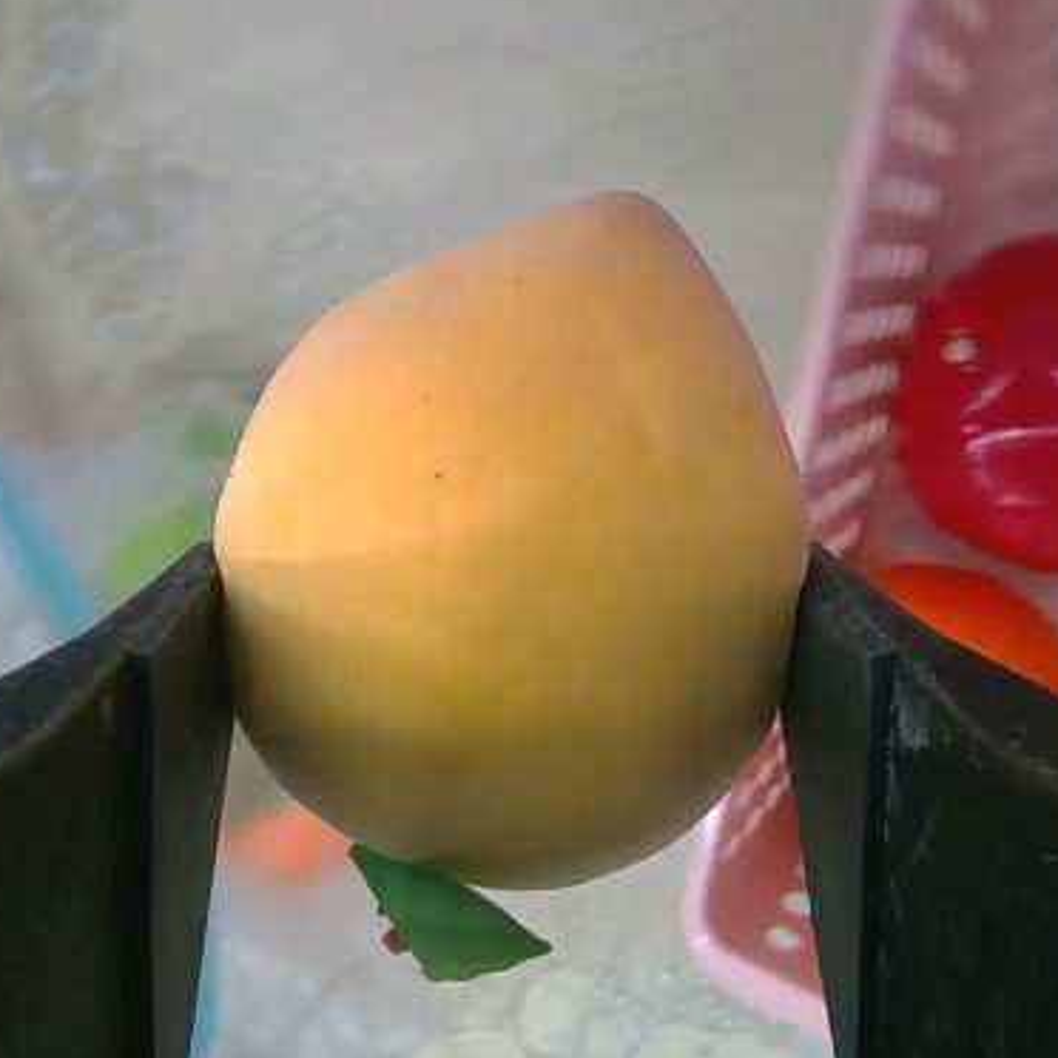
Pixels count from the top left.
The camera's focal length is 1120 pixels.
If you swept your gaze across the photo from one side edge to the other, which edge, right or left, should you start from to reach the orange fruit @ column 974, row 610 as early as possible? right
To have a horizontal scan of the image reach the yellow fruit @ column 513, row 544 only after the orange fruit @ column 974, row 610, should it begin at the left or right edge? right
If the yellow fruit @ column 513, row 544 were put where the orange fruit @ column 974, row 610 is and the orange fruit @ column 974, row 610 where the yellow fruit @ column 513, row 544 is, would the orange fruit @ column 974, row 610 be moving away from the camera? no
